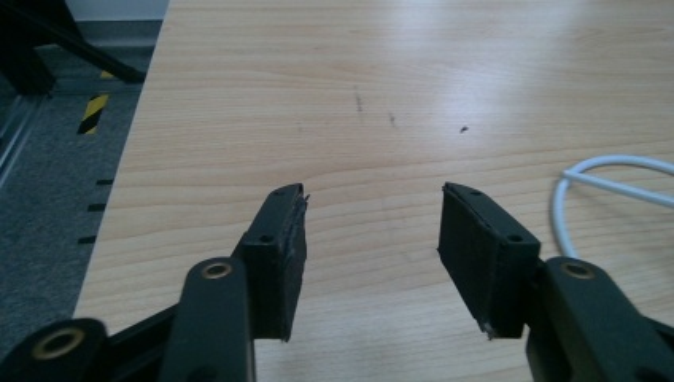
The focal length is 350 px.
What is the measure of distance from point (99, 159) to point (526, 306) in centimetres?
126.9

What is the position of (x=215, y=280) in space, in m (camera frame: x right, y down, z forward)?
(-0.022, 0.017, 0.064)

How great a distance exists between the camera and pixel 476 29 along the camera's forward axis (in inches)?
12.67

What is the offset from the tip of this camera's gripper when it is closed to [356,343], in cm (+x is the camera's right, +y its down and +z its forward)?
(-0.2, 5.8, 3.3)

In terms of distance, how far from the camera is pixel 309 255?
0.169 meters

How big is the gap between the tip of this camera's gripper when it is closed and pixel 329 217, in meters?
0.072

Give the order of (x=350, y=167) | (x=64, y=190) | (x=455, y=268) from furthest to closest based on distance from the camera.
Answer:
(x=64, y=190), (x=350, y=167), (x=455, y=268)

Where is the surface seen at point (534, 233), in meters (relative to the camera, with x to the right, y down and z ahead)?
(0.108, 0.023, 0.185)

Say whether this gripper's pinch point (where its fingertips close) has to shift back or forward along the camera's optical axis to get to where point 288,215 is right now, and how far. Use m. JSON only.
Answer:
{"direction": "back", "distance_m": 0.029}

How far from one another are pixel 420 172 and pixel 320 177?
0.198 feet

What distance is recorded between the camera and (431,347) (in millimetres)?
146

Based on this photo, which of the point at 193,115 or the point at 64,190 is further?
the point at 64,190

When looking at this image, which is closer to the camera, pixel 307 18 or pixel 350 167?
pixel 350 167

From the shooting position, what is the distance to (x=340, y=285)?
16.0 cm

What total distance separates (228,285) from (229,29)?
28.9 cm

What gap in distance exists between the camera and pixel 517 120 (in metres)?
0.243

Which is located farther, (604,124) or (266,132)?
(604,124)

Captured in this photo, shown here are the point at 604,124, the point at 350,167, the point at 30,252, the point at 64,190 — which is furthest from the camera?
the point at 64,190

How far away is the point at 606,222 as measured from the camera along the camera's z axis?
0.632ft

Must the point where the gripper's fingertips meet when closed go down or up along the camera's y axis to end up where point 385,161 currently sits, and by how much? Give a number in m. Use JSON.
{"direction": "up", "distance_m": 0.024}

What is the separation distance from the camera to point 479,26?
32.5 centimetres

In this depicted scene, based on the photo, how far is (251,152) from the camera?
0.685 feet

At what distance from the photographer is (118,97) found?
4.100 ft

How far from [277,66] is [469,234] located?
224mm

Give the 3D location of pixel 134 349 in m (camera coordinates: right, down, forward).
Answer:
(-0.036, 0.029, 0.061)

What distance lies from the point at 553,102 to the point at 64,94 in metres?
1.546
